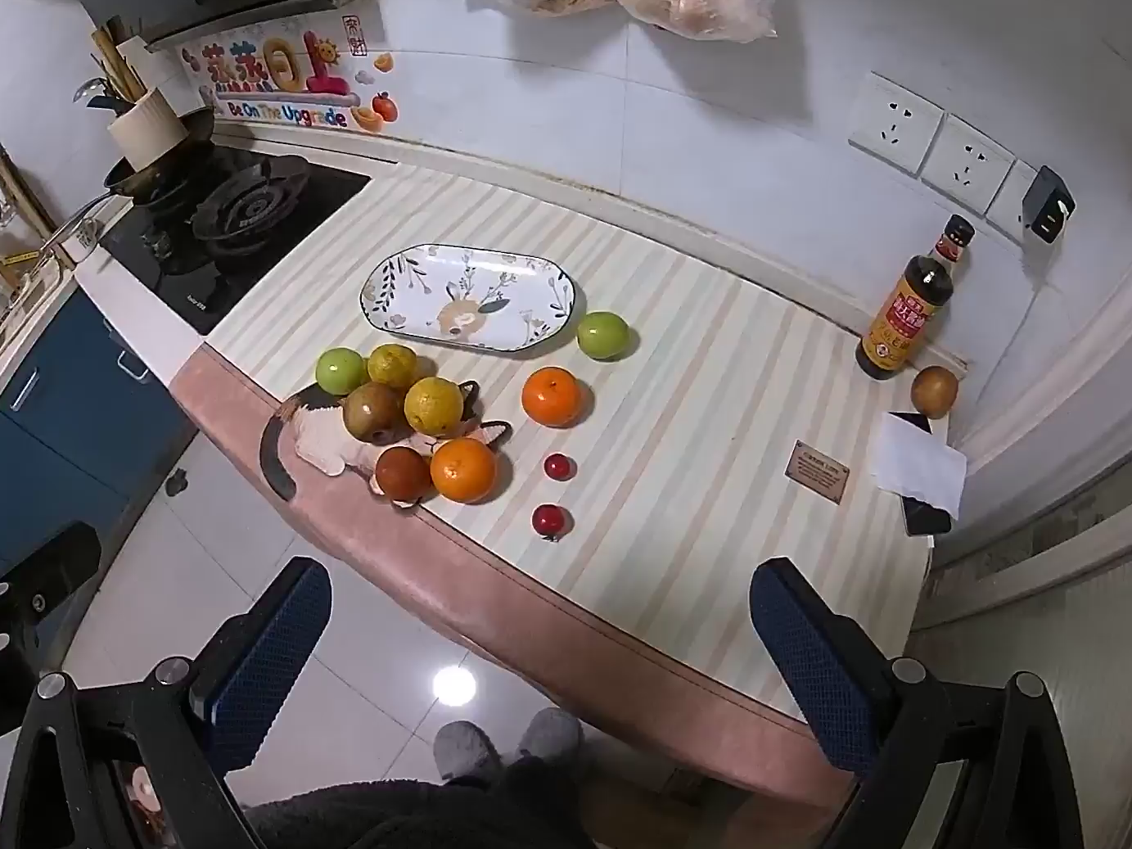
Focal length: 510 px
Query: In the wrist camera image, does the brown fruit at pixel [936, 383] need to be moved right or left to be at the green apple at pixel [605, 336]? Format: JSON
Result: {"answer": "left"}
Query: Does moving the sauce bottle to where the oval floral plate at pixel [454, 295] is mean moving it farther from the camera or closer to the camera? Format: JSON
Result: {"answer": "farther"}
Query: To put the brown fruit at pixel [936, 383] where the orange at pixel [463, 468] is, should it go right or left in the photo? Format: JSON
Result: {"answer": "left"}
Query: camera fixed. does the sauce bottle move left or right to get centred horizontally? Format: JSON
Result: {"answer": "left"}
